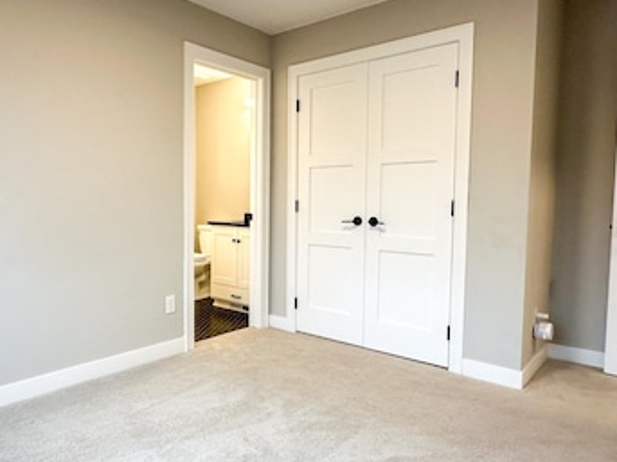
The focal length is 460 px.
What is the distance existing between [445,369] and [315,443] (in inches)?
52.9

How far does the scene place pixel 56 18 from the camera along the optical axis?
7.75 ft

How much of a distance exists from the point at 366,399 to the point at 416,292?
0.94 m

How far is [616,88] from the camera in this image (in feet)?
10.5

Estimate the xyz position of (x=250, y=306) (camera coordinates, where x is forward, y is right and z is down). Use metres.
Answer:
(3.97, -0.53, 0.66)

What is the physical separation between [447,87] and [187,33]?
1.77m

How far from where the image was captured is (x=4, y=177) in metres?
2.19

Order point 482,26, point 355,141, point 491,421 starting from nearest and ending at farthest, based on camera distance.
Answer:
point 491,421, point 482,26, point 355,141

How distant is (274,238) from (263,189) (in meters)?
0.43

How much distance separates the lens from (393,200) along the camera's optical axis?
3.29 m

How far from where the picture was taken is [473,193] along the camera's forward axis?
2.96 m

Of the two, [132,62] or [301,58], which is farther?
[301,58]

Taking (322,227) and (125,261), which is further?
(322,227)

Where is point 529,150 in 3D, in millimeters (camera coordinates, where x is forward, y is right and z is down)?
(2779, 1237, -463)

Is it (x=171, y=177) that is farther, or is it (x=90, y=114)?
(x=171, y=177)

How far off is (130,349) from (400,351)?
6.06 feet

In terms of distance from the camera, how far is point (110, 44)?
2.63 meters

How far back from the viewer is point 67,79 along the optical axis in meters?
2.42

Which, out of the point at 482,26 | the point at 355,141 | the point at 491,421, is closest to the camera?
the point at 491,421

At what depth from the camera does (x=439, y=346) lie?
3.14 meters

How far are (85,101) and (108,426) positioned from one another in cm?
177

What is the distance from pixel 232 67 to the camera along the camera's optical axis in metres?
3.46

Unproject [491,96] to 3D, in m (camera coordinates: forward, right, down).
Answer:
(2.87, 1.07, -0.80)
